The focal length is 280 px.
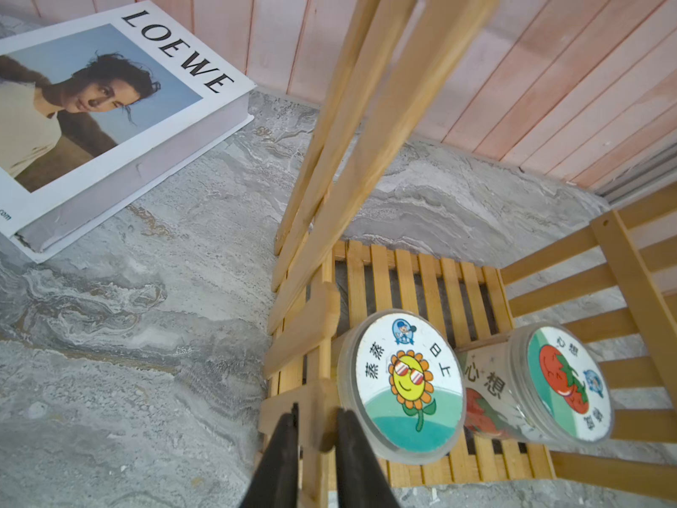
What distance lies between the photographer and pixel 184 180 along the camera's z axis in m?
0.289

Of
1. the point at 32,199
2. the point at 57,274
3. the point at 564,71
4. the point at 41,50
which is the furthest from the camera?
the point at 564,71

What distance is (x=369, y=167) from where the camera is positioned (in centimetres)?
8.9

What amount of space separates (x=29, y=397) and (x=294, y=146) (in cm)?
32.8

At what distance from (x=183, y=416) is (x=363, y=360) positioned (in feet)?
0.486

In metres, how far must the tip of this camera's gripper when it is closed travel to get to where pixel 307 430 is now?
0.005

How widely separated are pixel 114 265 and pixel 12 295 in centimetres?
6.8

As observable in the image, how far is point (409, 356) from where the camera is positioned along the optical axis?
0.185 m

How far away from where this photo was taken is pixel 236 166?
0.319m

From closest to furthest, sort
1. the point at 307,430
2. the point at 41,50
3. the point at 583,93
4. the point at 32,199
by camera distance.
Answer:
the point at 307,430, the point at 32,199, the point at 41,50, the point at 583,93

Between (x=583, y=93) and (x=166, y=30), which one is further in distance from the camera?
(x=583, y=93)

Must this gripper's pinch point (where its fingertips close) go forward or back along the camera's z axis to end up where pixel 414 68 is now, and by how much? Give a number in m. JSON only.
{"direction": "back", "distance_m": 0.022}

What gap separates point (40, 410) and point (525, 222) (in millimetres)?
602

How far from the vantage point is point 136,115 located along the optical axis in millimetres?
252

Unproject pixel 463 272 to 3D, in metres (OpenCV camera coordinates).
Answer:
(0.146, 0.021, 0.348)

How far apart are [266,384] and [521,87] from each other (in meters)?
0.524

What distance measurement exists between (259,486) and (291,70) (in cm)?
45.7

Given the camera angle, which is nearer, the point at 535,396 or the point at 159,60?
the point at 535,396

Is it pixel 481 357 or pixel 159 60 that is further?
pixel 159 60

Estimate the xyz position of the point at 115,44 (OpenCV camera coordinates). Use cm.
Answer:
(-22.9, -20.2, 27.8)

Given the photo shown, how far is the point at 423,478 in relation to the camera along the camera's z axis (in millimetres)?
235

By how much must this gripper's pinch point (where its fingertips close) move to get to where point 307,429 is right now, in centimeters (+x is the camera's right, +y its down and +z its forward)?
(-0.3, 0.3, 0.1)

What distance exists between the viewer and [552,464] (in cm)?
27.4

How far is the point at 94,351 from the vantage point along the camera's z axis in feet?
0.661

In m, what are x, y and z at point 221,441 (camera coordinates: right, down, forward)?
(-0.090, 0.135, 0.209)

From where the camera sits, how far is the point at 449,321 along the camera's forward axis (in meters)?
0.330

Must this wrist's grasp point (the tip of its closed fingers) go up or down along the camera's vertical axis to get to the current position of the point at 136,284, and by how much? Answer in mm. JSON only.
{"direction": "up", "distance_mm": 28}
